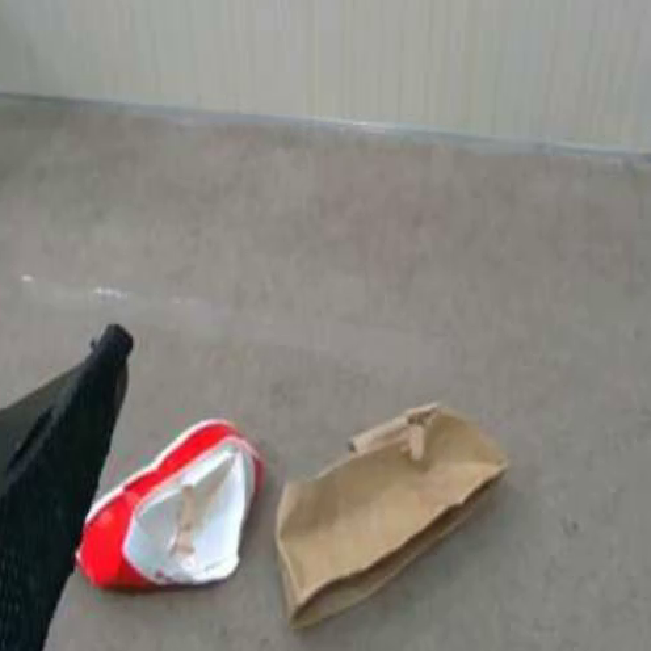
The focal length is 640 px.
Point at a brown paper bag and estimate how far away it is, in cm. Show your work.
Pixel: (355, 523)
Edge pixels: (281, 571), (482, 433)
Size in the image = sqrt((482 - 281)^2 + (571 - 433)^2) = 244 px
Actual size: about 19.1 cm
Depth = focal length * actual size / size in the image = 640 * 19.1 / 244 = 50.1 cm
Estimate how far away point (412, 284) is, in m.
0.79
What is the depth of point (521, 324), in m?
0.74
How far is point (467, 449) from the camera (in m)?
0.55
